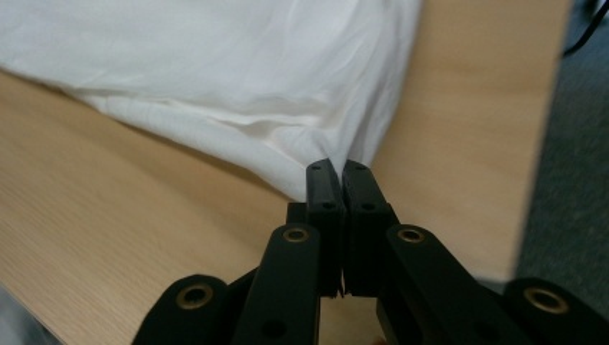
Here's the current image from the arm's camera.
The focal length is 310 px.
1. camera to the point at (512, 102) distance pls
19.4 cm
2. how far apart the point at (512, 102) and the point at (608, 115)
123.7 cm
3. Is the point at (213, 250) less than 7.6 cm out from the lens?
No
